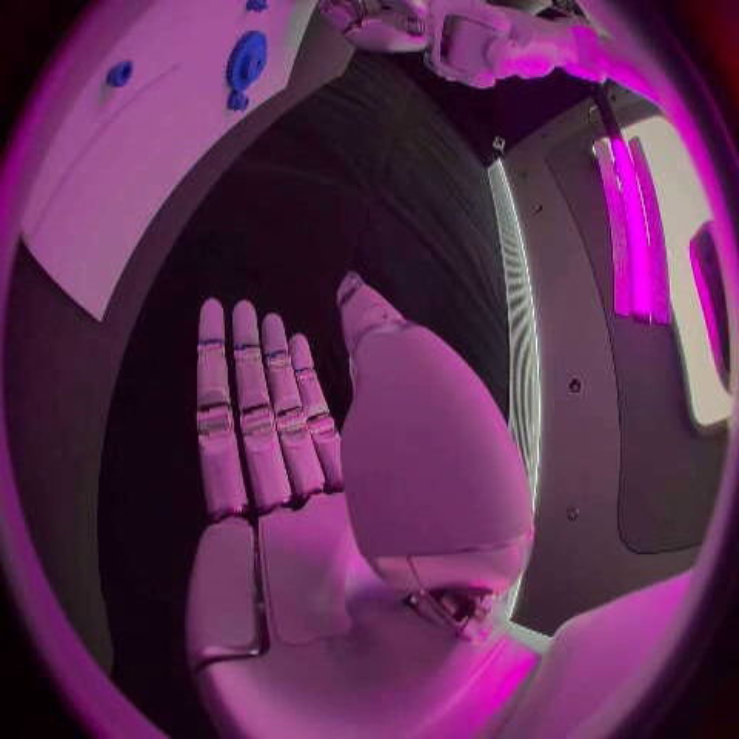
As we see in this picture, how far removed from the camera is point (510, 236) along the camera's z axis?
1590 millimetres

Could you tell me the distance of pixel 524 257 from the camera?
4.863ft

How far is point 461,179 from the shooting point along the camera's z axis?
130.2 cm

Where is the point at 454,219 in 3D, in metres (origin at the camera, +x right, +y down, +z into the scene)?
(0.580, -0.773, 1.138)

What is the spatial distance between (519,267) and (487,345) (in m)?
0.92

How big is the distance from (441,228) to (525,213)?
4.360 ft

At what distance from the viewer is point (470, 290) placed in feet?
3.78

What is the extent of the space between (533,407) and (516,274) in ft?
3.12

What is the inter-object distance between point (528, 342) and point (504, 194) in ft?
4.52

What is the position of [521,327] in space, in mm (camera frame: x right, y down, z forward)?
(1291, -274, 1422)

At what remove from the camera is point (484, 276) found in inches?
50.95

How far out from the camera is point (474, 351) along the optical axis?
112.6 cm

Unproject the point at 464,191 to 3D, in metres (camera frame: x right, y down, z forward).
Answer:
(0.774, -1.110, 1.291)

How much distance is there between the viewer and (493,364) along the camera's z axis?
1.24m

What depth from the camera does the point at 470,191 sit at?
136.9cm

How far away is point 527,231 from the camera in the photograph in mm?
1440

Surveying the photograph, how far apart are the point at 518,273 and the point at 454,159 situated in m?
0.98
